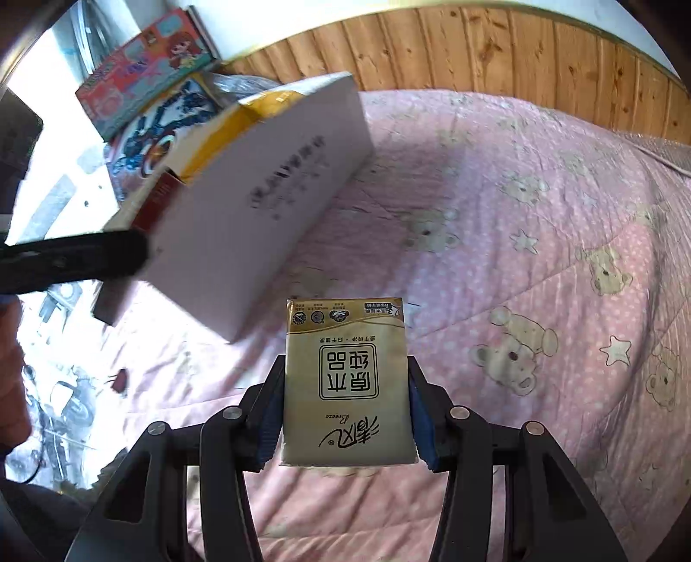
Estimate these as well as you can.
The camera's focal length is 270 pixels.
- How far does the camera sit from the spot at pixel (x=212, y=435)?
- 2.5 in
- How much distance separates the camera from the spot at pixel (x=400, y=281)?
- 8.1 in
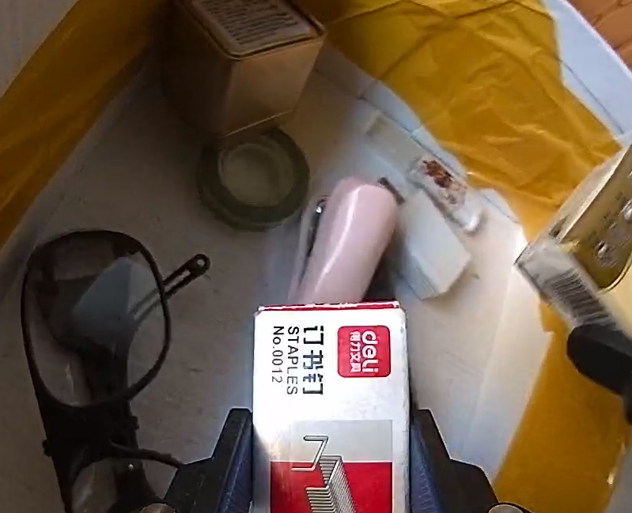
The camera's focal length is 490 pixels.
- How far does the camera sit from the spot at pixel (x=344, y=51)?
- 8.7 in
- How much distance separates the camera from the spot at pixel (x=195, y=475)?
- 3.5 in
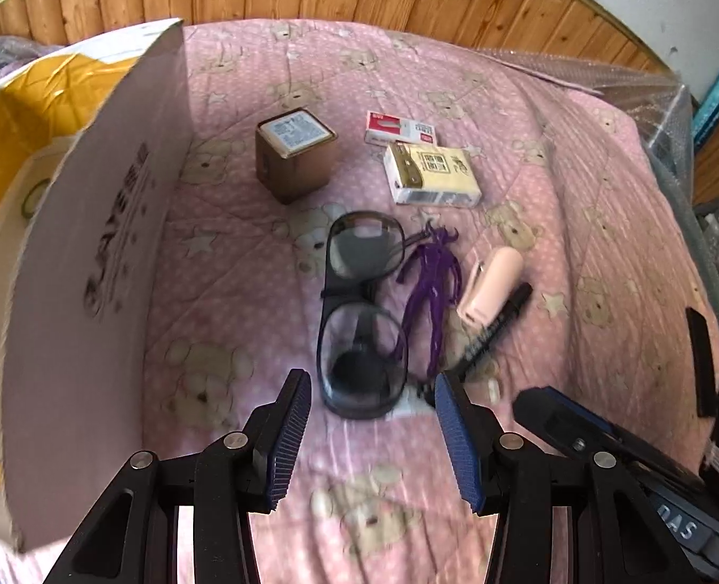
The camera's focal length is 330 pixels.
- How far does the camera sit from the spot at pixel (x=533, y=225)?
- 10.9 in
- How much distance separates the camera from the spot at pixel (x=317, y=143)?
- 8.3 in
